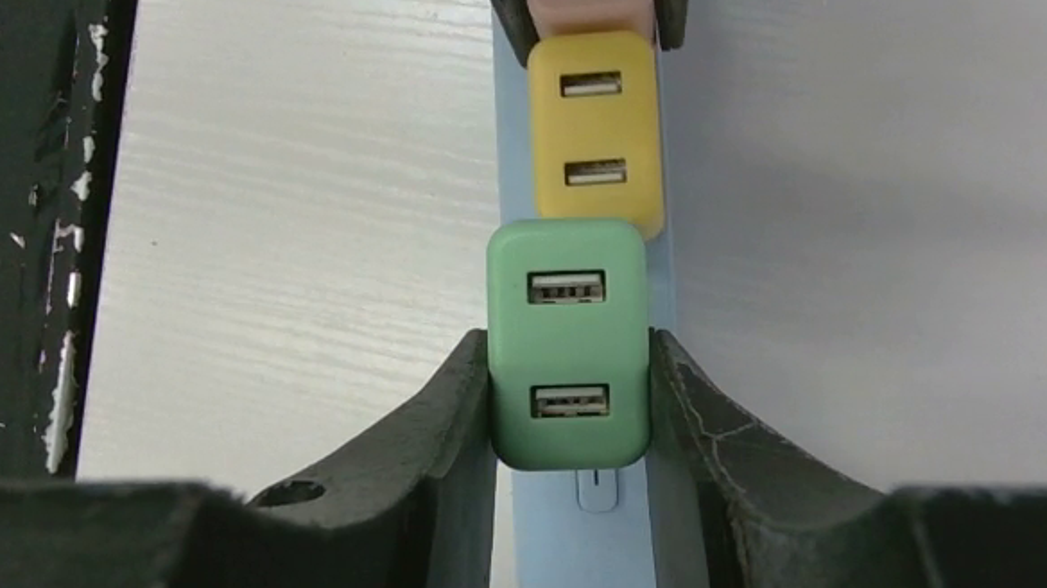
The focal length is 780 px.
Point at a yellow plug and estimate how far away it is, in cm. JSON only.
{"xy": [592, 77], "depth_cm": 15.5}
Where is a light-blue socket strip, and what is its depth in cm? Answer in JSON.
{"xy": [581, 549], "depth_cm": 16.7}
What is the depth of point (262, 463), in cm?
24.8
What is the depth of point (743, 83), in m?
0.230
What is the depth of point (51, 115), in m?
0.251
